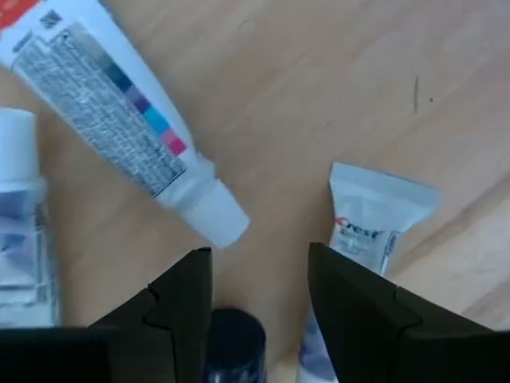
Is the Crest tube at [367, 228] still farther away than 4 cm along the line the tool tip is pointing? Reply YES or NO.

NO

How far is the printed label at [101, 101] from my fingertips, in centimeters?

6.5 cm

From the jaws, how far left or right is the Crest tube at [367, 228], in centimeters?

right: 4.2 cm

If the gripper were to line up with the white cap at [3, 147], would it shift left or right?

left

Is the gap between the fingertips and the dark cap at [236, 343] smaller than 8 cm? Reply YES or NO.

YES

